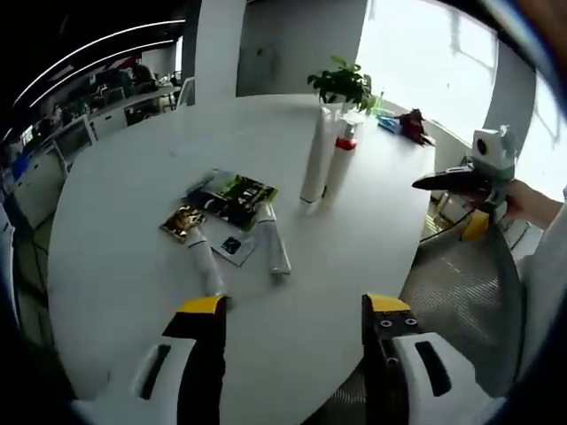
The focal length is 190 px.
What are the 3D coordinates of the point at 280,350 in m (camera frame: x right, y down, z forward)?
(-0.008, 0.153, 0.168)

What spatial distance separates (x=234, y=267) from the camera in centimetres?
23.7

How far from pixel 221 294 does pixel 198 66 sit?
2906mm

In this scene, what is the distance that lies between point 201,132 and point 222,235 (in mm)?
461

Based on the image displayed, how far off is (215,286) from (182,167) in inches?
12.76

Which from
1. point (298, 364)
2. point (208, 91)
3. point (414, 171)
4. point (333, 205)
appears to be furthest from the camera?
point (208, 91)

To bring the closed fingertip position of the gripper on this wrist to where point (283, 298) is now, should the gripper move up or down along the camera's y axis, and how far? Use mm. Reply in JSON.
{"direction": "down", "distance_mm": 57}

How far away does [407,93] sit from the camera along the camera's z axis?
1576 millimetres

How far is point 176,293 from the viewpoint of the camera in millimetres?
194

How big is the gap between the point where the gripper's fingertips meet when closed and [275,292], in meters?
0.108

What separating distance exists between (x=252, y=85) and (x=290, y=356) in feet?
12.114

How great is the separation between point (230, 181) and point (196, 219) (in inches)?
4.47

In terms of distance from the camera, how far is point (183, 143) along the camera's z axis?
0.481 meters

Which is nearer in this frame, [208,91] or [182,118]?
[182,118]

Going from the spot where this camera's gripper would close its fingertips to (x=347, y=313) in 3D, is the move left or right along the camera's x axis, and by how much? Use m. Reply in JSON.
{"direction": "right", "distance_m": 0.080}

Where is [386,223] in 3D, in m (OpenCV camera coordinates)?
(0.198, 0.022, 0.337)

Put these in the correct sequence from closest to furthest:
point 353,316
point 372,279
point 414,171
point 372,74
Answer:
point 353,316
point 372,279
point 414,171
point 372,74

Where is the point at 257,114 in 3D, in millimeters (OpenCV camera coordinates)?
(-132, -431, 741)

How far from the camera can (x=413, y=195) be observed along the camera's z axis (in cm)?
43.5

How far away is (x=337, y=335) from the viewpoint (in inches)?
7.29

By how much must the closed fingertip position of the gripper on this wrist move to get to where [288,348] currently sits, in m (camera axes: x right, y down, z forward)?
(0.004, 0.102, 0.046)

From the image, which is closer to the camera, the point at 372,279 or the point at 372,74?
the point at 372,279

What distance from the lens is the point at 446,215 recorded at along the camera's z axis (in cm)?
163.4

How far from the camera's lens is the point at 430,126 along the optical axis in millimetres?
1529

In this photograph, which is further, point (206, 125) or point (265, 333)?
point (206, 125)

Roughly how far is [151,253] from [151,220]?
0.072m

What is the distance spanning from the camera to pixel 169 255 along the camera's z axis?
0.231 metres
